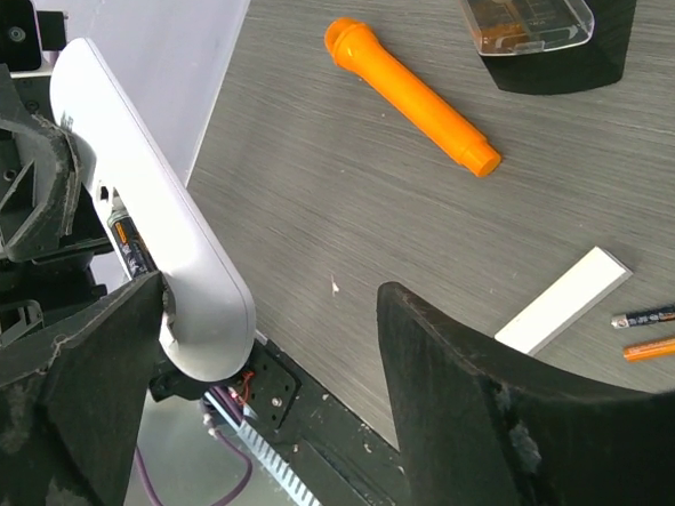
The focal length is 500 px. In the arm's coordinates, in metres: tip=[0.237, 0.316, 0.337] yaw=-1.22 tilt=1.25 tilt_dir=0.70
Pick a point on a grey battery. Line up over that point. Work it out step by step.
Grey battery: pixel (648, 318)
Going straight down, the gripper lands at: (267, 289)
Error right in the picture ≈ 0.048 m
Error up in the picture ≈ 0.002 m
Picture right, in the arm's axes = (cos(yaw), sin(yaw)) = (cos(-1.22), sin(-1.22)) = (0.344, -0.939)
Picture up, in the arm's axes = (-sin(yaw), cos(yaw)) = (0.939, 0.344)
Move = error right × picture right + error up × picture up = 0.048 × (0.344, -0.939) + 0.002 × (0.939, 0.344) = (0.018, -0.044) m
Target = tip + move = (0.237, 0.316) + (0.018, -0.044) = (0.255, 0.272) m
Distance to move = √(0.018² + (-0.044)²) = 0.048 m
Lined up before moving (within 0.02 m)? 0.048 ≥ 0.02, so no
